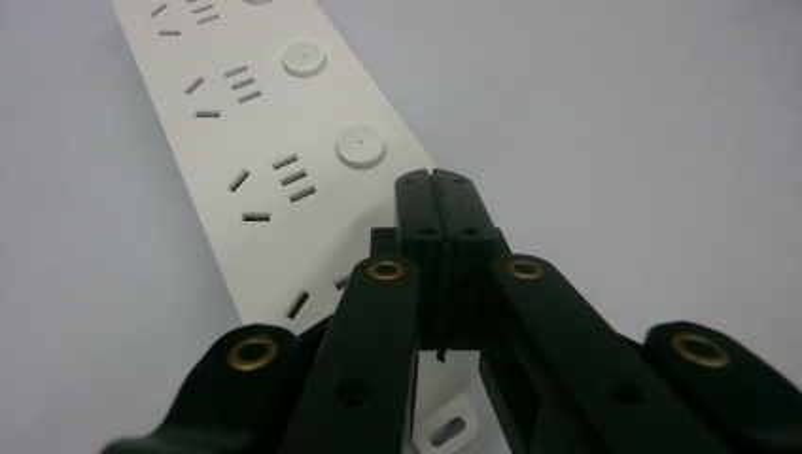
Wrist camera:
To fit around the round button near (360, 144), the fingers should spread 14 mm.
